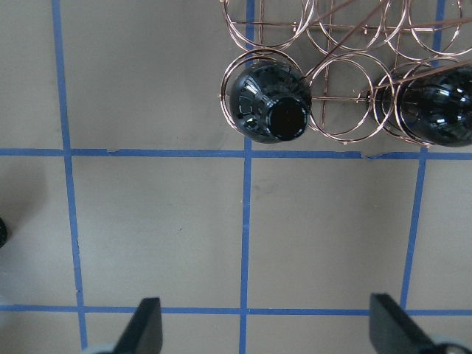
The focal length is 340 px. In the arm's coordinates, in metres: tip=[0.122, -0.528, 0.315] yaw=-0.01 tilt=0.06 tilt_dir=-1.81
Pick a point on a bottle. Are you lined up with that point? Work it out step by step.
Bottle: at (433, 102)
Where the gripper would land: (250, 184)
Offset right in the picture ≈ 0.155 m
Offset up in the picture ≈ 0.099 m
Picture right, in the arm's axes = (cos(yaw), sin(yaw)) = (cos(-0.01), sin(-0.01)) = (1.000, -0.010)
Picture up, in the arm's axes = (-sin(yaw), cos(yaw)) = (0.010, 1.000)
Move = offset right × picture right + offset up × picture up = 0.155 × (1.000, -0.010) + 0.099 × (0.010, 1.000) = (0.156, 0.097) m
Target = tip + move = (0.122, -0.528) + (0.156, 0.097) = (0.278, -0.431) m
Length of the move = √(0.156² + 0.097²) = 0.184 m
Lined up (within 0.02 m)? 0.184 ≥ 0.02, so no
